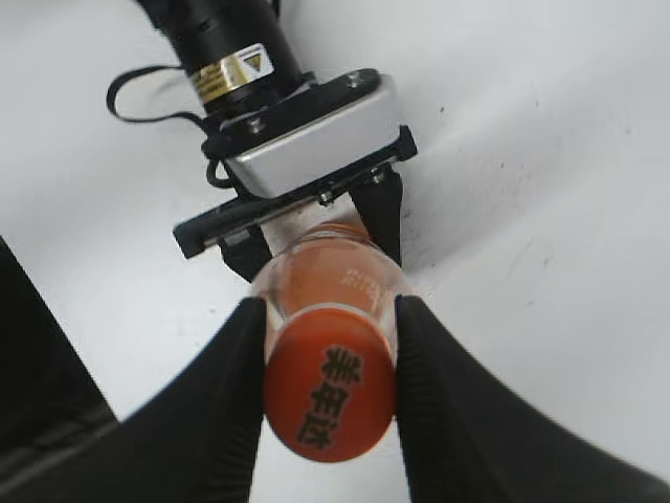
Prompt: Which sits in front relative to the camera, the orange cap at column 330, row 383 or point column 352, row 85? Return JSON.
Response: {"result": "orange cap at column 330, row 383"}

Prompt: Distance of point column 499, row 471 from camera < 3 centimeters? Return JSON.
Response: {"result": false}

Prompt: Depth to point column 4, row 236, please. I need it in cm. Return JSON.
Response: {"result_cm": 35.8}

Prompt: Work out how far point column 258, row 231 is from the camera's viewpoint. I need it in cm. Return JSON.
Response: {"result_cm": 28.9}

